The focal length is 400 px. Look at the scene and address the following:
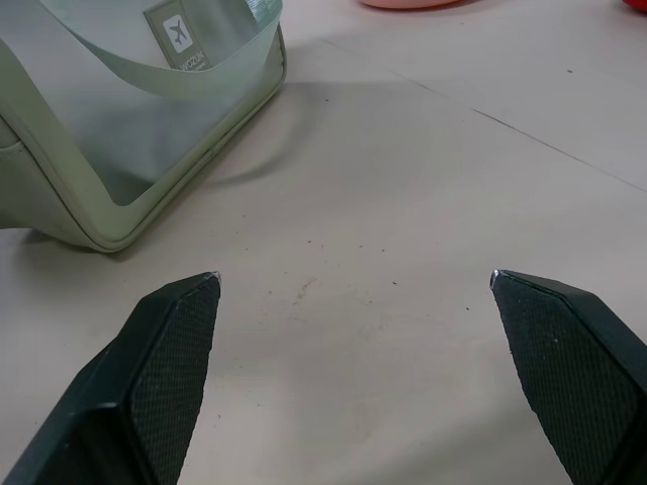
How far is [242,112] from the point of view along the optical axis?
0.917 feet

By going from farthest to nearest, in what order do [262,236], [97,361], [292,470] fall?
[262,236]
[292,470]
[97,361]

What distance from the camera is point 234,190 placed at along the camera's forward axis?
0.795 feet

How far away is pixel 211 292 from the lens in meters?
0.095

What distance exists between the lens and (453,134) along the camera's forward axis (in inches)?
9.80

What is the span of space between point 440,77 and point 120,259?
263 mm

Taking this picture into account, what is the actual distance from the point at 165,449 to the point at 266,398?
8.0 cm

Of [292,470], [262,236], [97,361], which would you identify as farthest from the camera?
[262,236]

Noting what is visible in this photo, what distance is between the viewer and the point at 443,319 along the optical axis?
0.156m

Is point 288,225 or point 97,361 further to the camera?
point 288,225

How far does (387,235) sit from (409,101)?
5.51 inches

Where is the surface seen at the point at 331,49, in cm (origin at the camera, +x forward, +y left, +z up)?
(38.1, -1.2, 18.8)

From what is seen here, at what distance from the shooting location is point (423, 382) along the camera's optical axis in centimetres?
13.9

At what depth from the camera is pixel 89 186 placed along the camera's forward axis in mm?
185

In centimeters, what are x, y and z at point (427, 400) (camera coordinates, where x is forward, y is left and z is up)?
(13.4, -3.7, -5.4)

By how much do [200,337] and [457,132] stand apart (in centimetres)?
21.8

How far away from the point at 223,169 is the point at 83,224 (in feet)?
0.308

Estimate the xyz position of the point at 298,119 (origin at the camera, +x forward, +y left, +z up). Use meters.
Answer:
(0.293, 0.015, 0.091)

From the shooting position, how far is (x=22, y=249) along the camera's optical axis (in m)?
0.228

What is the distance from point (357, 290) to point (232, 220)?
0.088m

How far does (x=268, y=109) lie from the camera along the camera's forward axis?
1.015 ft

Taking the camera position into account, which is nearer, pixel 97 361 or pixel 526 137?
pixel 97 361

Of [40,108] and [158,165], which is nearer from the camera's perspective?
[40,108]
